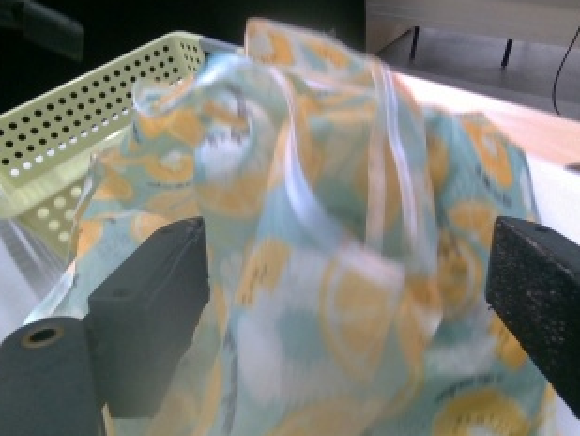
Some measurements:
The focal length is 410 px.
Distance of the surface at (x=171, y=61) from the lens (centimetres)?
About 57.0cm
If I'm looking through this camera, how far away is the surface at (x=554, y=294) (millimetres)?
About 77mm
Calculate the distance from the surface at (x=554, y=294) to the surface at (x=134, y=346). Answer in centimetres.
About 7.7cm
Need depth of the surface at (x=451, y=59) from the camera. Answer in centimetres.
About 182.3cm
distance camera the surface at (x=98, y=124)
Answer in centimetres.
About 53.2cm
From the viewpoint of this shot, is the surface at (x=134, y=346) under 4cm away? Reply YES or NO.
NO
